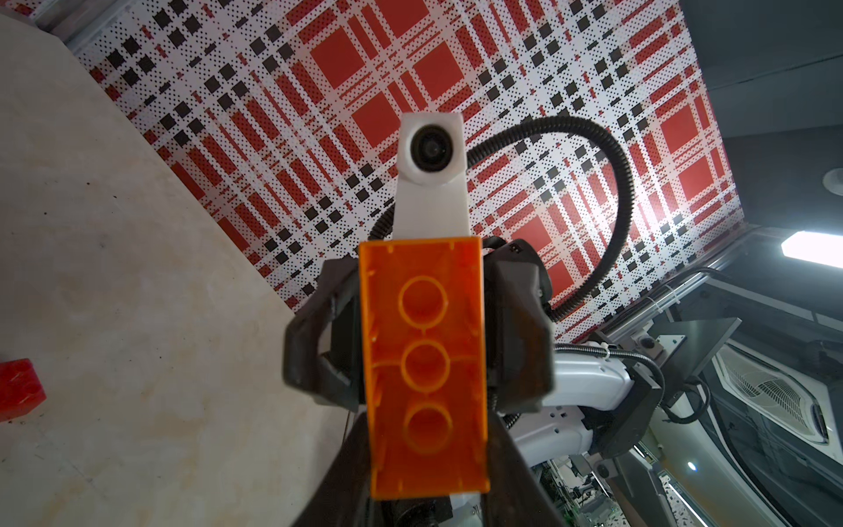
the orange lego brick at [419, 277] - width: 3.3 centimetres.
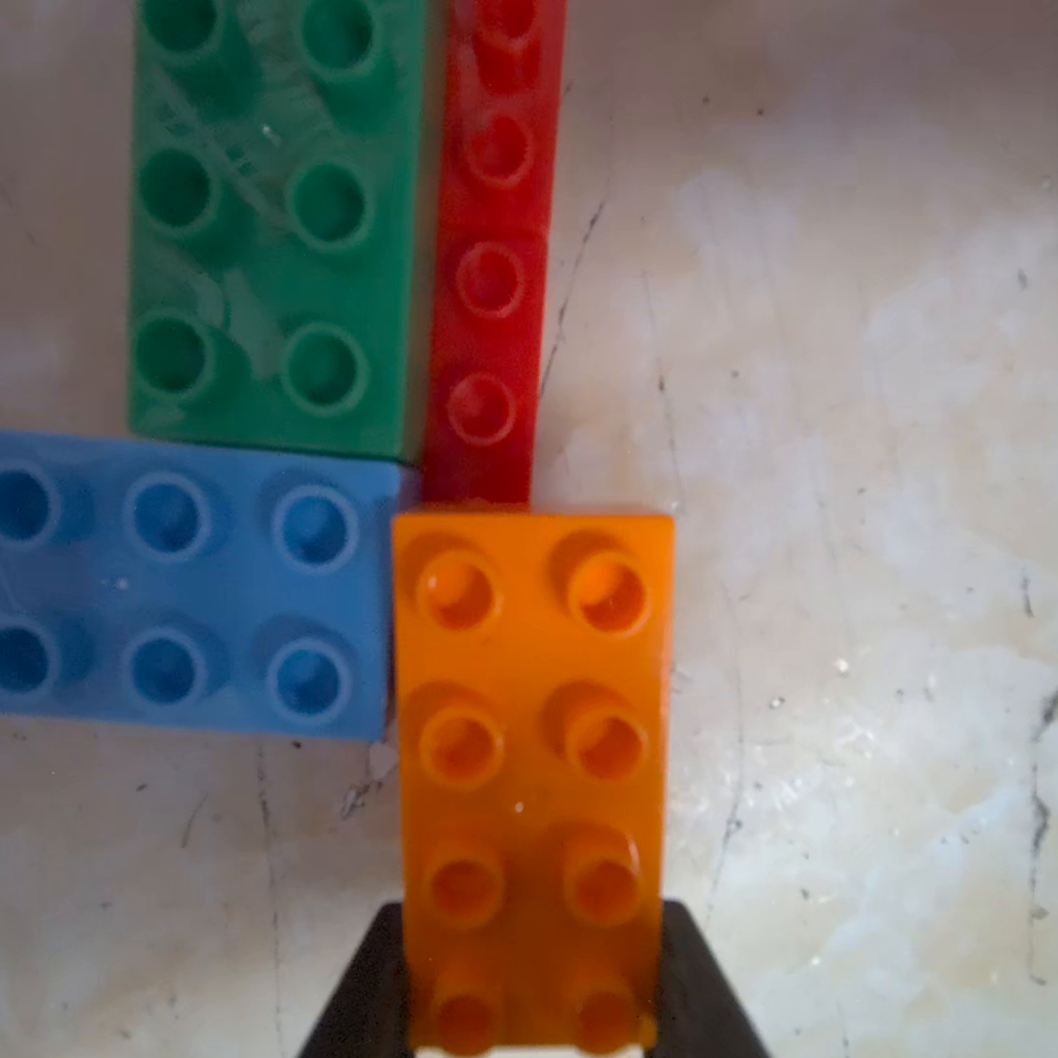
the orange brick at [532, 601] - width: 3.0 centimetres.
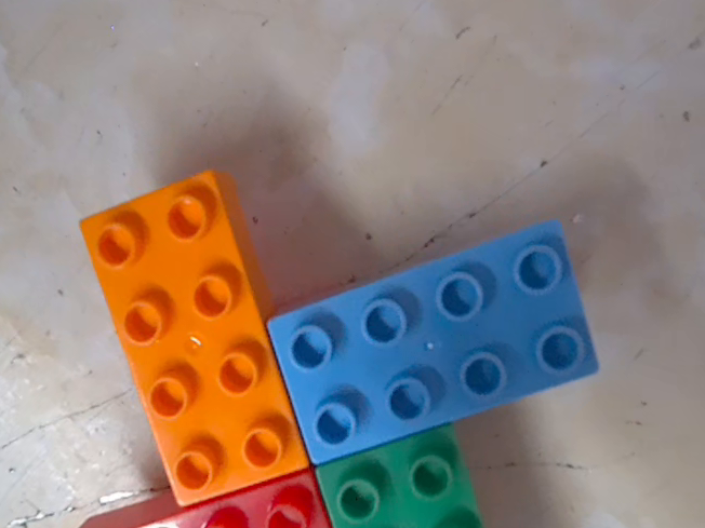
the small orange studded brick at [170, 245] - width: 3.2 centimetres.
